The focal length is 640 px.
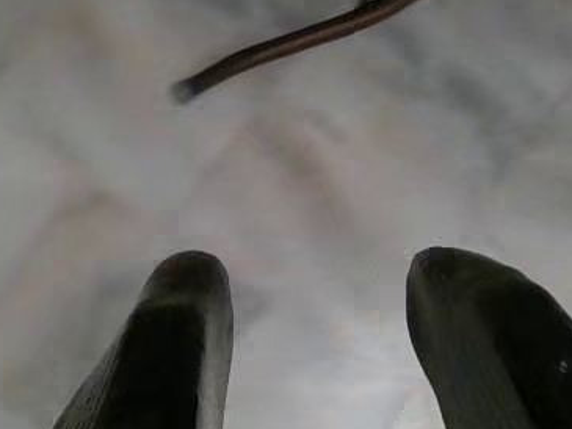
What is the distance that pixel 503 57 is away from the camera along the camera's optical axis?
810 mm

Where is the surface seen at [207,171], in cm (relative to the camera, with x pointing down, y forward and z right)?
(-5.0, 75.3, -9.4)

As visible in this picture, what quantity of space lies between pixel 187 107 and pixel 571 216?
484 millimetres

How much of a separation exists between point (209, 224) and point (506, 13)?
0.467 m

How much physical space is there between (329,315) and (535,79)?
15.78 inches

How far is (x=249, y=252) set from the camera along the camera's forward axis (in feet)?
2.334

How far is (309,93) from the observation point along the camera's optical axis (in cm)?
78.7

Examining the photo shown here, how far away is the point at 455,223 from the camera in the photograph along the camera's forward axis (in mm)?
747

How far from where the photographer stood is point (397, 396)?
0.668 metres

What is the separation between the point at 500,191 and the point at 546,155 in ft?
0.255

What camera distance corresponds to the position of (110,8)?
811mm

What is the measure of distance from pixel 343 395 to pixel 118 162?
14.94 inches

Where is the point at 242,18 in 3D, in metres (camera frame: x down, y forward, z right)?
(-0.251, 0.814, -0.057)

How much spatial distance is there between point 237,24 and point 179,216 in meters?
0.266

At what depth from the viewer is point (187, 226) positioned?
2.386 feet

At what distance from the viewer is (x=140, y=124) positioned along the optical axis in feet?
2.545

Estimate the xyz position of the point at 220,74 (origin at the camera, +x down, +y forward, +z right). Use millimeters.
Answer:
(-164, 744, -78)

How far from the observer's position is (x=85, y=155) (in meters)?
0.765
